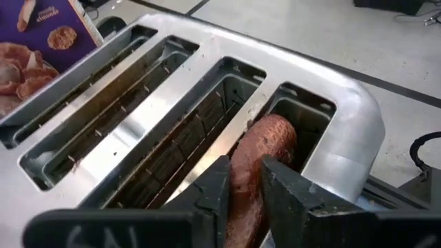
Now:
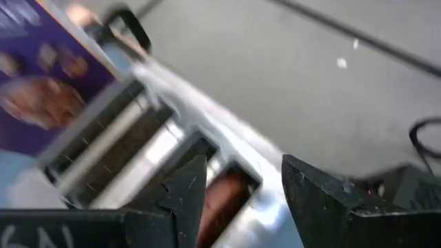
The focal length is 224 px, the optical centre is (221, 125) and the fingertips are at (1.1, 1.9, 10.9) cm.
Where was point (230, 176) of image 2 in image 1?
[279, 114]
